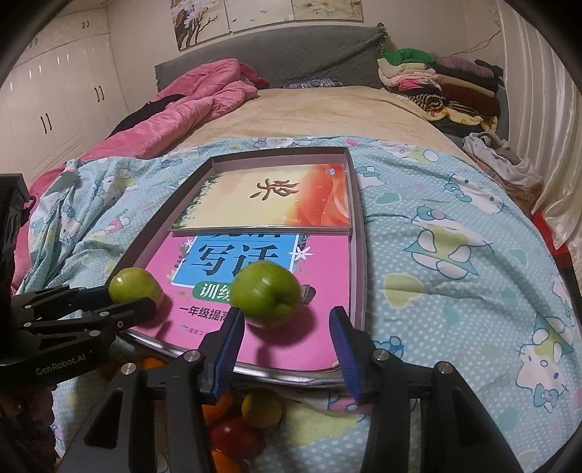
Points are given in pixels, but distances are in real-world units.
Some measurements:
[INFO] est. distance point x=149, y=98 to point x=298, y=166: 261.8 cm.
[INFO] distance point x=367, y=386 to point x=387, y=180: 27.4 cm.
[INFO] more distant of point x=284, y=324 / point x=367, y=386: Point x=284, y=324.
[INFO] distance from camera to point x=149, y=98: 165.4 cm.
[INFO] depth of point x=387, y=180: 27.0 cm.
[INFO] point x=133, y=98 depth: 162.7 cm.
